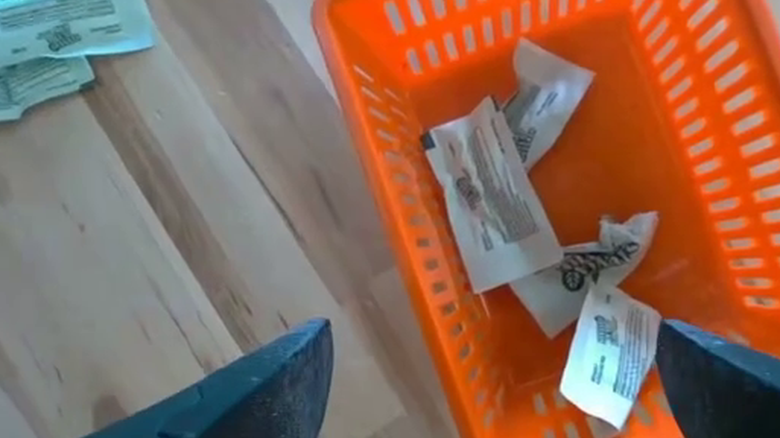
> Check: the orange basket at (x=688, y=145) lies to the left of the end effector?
nope
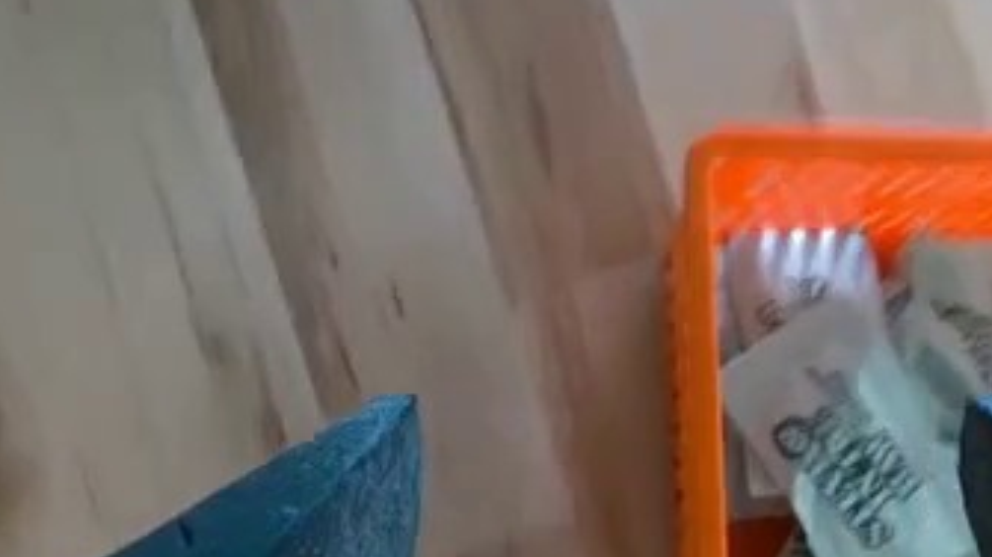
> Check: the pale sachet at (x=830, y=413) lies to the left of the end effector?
nope
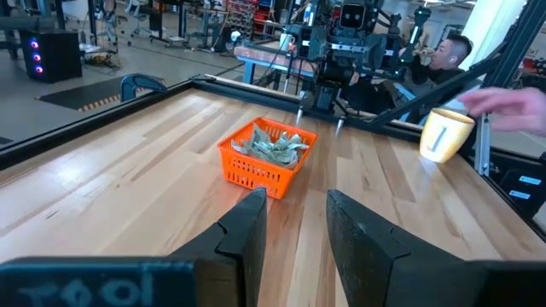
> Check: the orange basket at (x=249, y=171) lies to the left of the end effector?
yep
